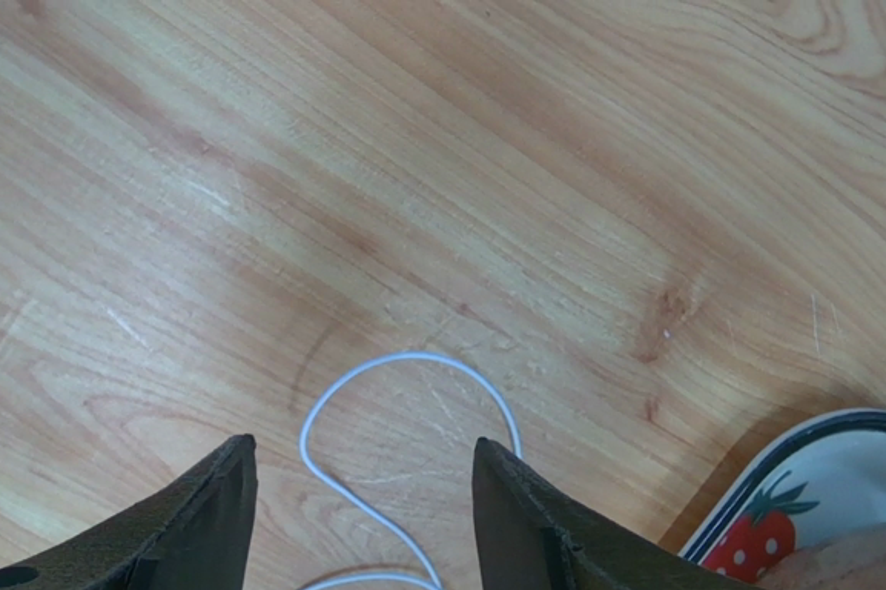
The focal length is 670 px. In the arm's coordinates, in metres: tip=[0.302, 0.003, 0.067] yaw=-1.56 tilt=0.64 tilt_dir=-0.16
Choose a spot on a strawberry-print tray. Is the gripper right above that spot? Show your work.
Strawberry-print tray: at (859, 469)
Where the gripper would land: (340, 381)
Error right in the picture ≈ 0.183 m
Error up in the picture ≈ -0.033 m
Picture right, in the arm's axes = (cos(yaw), sin(yaw)) = (cos(-1.56), sin(-1.56)) = (0.011, -1.000)
Picture up, in the arm's axes = (-sin(yaw), cos(yaw)) = (1.000, 0.011)
Move = error right × picture right + error up × picture up = 0.183 × (0.011, -1.000) + (-0.033) × (1.000, 0.011) = (-0.031, -0.183) m
Goal = tip + move = (0.302, 0.003) + (-0.031, -0.183) = (0.271, -0.180) m
Distance to move = √((-0.031)² + (-0.183)²) = 0.186 m
Lined up (within 0.02 m)? 0.186 ≥ 0.02, so no
